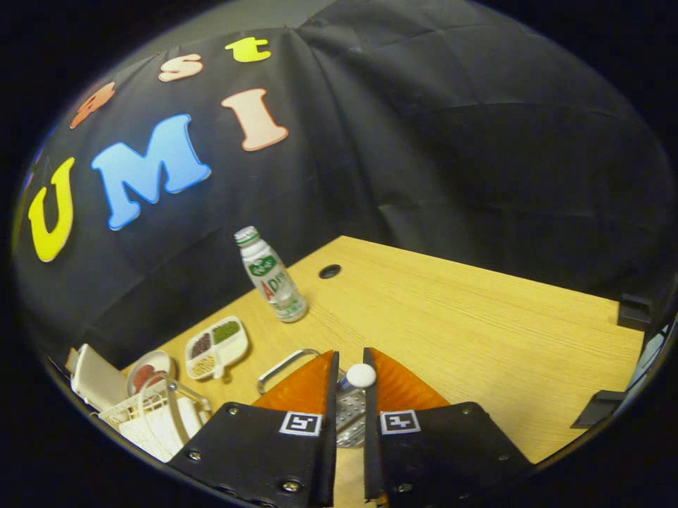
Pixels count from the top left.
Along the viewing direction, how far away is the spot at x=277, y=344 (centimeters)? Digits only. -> 36.8
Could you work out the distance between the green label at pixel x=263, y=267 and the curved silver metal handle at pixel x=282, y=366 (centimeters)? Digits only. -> 18.3
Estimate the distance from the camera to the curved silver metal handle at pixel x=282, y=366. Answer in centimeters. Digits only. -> 31.1
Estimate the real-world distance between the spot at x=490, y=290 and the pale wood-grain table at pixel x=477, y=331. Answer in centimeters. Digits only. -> 9.8
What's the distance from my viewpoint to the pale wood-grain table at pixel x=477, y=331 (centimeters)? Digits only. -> 25.2
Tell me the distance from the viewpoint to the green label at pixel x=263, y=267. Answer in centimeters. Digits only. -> 35.4
